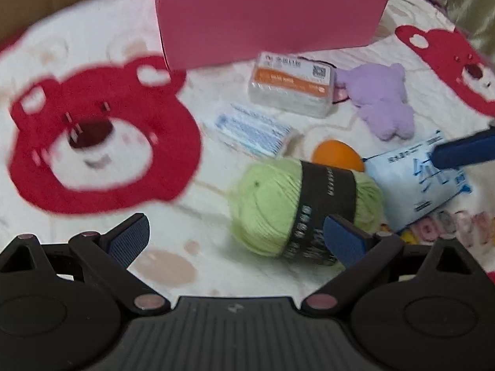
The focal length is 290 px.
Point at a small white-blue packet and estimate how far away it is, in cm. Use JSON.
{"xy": [253, 132], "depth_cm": 27.8}
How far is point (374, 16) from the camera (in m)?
0.323
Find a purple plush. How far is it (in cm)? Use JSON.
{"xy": [381, 99], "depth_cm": 28.7}
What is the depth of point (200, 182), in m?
0.268
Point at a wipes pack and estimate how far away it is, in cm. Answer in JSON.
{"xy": [415, 181], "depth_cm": 24.9}
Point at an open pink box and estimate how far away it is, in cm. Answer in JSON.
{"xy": [269, 20], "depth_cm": 29.3}
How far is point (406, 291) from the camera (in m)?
0.057
